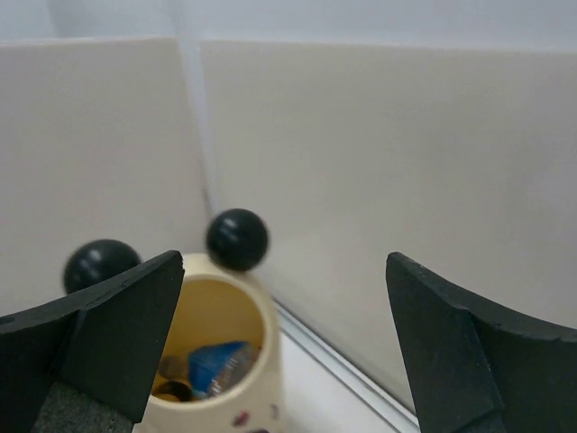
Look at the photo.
Between the spot at pixel (x=13, y=175) and the spot at pixel (x=172, y=245), the one lying at greater depth is the spot at pixel (x=172, y=245).
The distance between the lens and the spot at pixel (x=425, y=368) is 4.1 inches.
Straight-line distance, the spot at pixel (x=561, y=74) to the spot at pixel (x=425, y=368): 11.8 inches.
